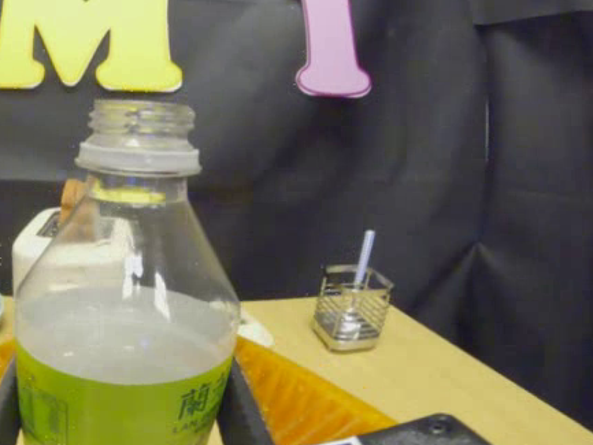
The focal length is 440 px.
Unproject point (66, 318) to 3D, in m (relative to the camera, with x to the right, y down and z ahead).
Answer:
(-0.053, 0.028, 0.094)

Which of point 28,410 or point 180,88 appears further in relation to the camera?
point 180,88

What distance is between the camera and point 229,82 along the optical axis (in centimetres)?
70.4

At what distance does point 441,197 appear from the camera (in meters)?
0.942

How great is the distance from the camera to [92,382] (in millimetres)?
91

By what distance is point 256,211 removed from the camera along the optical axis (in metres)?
0.765

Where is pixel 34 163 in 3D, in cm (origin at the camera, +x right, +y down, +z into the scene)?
(-39.8, -10.1, 58.7)

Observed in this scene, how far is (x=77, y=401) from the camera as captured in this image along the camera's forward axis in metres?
0.091

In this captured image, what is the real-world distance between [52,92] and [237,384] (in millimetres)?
653

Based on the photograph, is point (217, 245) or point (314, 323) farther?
point (217, 245)

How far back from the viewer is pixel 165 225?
10.9 cm

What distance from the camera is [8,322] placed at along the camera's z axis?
483 millimetres

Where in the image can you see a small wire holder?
(352,307)

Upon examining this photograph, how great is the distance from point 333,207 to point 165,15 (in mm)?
494

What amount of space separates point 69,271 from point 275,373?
71 millimetres

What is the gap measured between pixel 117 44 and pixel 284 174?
38.2cm

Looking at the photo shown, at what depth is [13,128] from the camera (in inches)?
22.14

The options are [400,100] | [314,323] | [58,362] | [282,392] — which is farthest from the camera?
[400,100]
